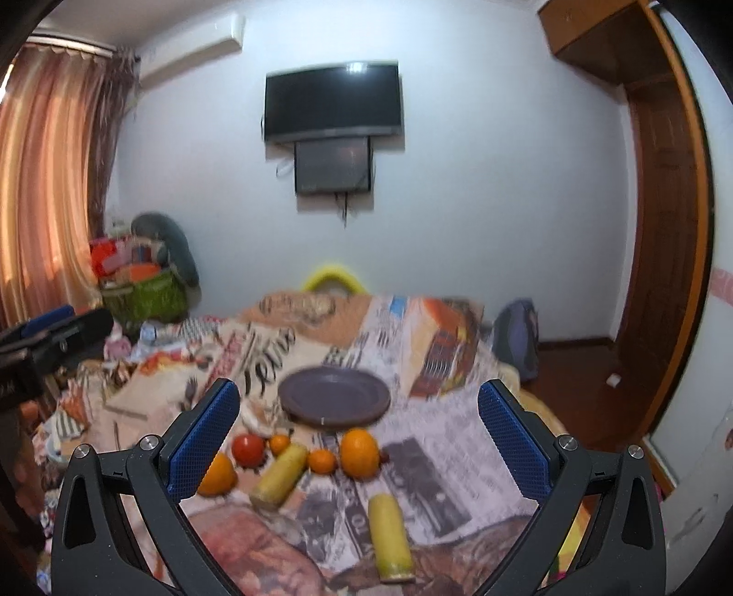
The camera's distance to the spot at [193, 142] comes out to 1.33m.
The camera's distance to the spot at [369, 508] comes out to 0.26m.
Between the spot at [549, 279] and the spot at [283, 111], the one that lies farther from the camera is the spot at [549, 279].
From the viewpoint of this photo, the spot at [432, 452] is 0.35m away.
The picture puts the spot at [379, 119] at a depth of 1.20m.
